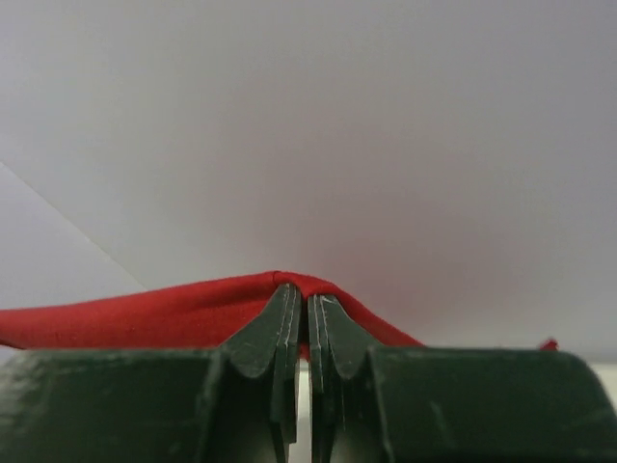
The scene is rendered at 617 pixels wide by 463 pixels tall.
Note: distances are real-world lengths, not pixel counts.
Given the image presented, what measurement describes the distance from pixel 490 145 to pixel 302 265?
0.374 metres

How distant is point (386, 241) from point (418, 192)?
0.355 ft

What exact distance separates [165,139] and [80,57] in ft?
0.494

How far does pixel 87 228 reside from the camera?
837 mm

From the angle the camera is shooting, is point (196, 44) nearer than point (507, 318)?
Yes

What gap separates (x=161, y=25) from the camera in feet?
1.460

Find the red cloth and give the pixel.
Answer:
(126,319)

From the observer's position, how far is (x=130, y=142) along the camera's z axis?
0.604 meters

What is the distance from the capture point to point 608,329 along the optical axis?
1.815ft

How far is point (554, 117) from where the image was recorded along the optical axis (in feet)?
1.251

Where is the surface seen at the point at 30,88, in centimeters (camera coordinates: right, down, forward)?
(-43.4, -22.3, 59.0)

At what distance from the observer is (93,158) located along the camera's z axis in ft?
2.171

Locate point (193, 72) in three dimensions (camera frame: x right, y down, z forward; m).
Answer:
(-0.143, -0.199, 0.477)

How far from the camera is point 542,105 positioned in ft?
1.238

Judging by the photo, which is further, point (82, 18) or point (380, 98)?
point (82, 18)

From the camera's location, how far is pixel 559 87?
0.362 m

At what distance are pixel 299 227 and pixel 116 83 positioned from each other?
1.107 feet

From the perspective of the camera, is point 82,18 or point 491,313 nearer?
point 82,18
